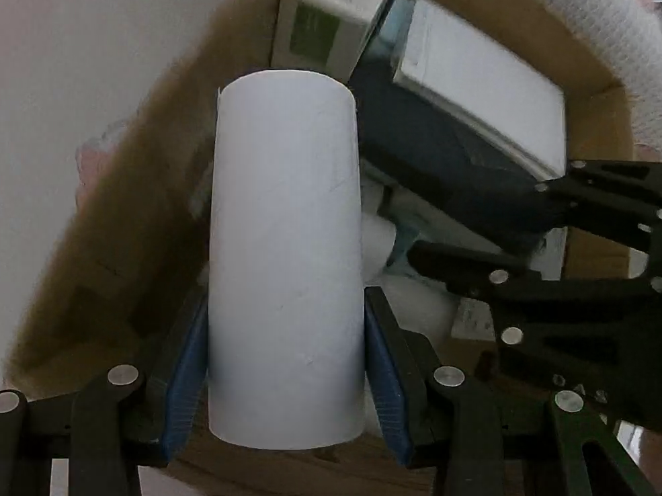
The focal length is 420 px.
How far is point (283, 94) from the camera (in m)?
0.11
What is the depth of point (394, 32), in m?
0.23
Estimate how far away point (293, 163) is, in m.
0.11
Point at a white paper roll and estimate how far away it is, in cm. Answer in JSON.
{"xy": [287, 285], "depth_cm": 9.8}
